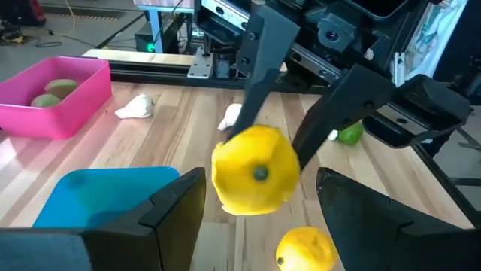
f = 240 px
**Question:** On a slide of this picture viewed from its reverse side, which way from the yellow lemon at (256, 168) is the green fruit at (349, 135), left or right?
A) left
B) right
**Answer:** A) left

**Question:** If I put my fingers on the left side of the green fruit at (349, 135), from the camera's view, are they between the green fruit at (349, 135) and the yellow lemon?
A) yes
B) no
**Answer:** A) yes

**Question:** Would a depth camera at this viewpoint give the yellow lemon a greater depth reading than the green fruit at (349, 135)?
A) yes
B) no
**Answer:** B) no

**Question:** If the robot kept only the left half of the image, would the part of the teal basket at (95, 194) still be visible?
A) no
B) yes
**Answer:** B) yes

